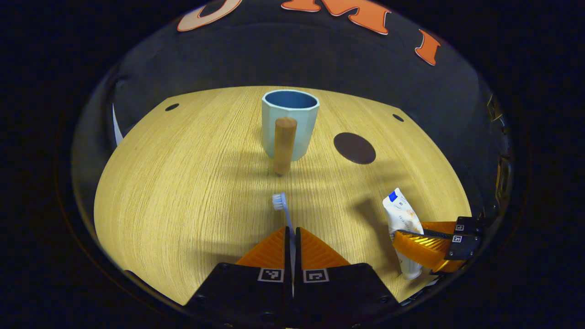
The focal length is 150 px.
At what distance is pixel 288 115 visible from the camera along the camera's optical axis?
157 millimetres

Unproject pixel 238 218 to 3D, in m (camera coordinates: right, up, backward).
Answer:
(-0.063, -0.069, -0.156)

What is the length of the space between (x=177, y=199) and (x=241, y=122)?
20.5cm

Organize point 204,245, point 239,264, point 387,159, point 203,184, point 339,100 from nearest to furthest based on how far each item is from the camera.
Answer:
1. point 239,264
2. point 204,245
3. point 203,184
4. point 387,159
5. point 339,100

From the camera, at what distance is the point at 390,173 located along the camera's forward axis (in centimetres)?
22.9

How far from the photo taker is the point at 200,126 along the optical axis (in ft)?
0.853

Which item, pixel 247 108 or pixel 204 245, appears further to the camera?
pixel 247 108

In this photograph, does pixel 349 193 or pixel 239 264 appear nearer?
pixel 239 264

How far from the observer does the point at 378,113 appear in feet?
1.328

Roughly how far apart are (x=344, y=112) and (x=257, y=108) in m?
0.232

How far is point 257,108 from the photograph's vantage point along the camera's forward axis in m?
0.320

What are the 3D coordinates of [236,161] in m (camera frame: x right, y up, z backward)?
(-0.083, 0.011, -0.210)

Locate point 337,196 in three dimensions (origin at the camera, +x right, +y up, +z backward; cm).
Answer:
(6.3, -4.6, -19.0)

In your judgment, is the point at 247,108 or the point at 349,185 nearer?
the point at 349,185

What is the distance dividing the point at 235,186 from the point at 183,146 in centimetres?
15.5

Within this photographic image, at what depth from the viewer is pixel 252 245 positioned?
13.8cm

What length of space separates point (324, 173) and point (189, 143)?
0.250 m

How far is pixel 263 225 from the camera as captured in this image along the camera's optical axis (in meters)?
0.155

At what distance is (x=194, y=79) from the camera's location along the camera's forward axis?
342mm

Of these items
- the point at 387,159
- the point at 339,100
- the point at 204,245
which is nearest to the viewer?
the point at 204,245

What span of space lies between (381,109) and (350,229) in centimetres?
50.5

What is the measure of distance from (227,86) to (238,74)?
68mm

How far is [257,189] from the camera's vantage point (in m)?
0.185
